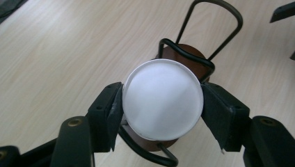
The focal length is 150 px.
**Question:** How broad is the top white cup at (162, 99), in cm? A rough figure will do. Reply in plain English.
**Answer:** The top white cup at (162, 99) is approximately 5cm in width.

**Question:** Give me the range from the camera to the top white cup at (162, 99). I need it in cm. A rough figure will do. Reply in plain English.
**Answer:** Seen from the camera, the top white cup at (162, 99) lies at a depth of 9cm.

